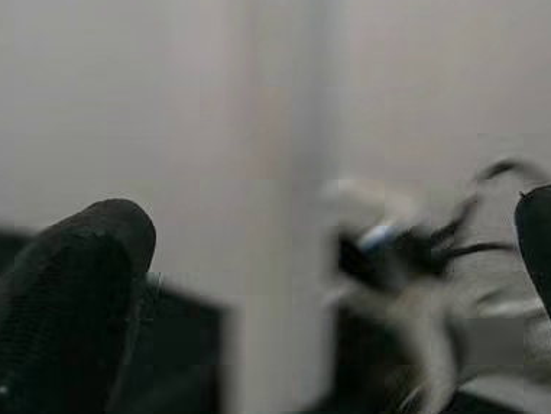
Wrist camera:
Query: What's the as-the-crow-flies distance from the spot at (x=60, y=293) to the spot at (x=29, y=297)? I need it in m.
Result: 0.003 meters
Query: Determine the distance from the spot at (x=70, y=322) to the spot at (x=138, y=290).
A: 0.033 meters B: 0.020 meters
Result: B
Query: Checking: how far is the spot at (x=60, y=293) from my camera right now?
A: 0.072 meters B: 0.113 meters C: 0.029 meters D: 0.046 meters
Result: A
